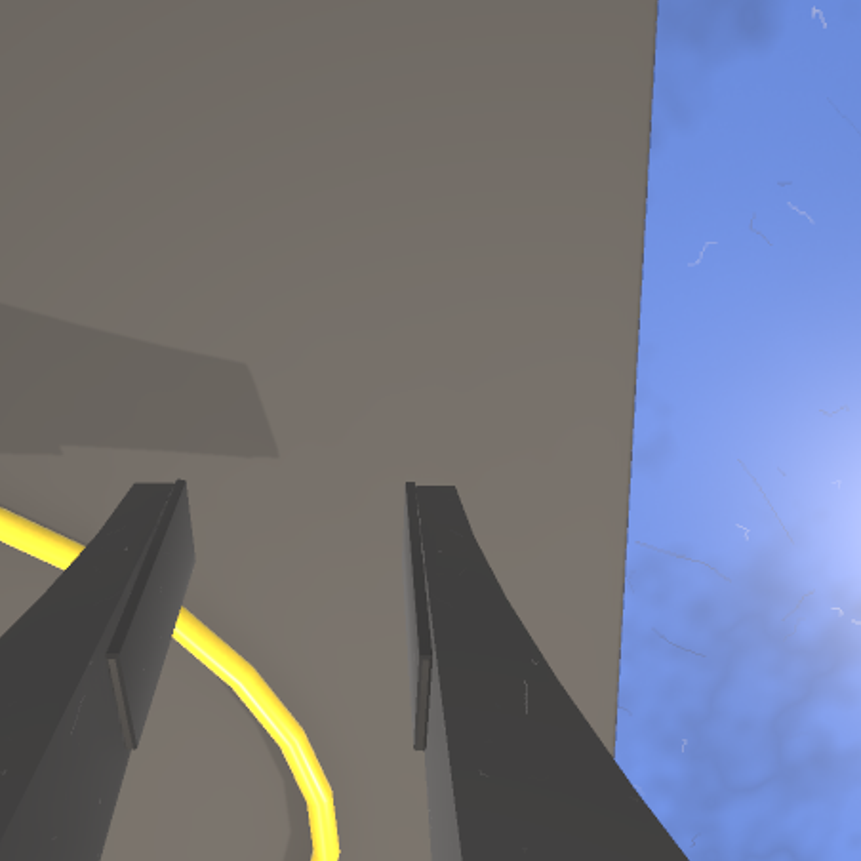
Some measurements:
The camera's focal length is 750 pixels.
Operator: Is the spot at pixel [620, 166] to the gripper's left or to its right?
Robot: Right.
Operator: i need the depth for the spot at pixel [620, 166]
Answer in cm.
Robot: 13.2 cm.
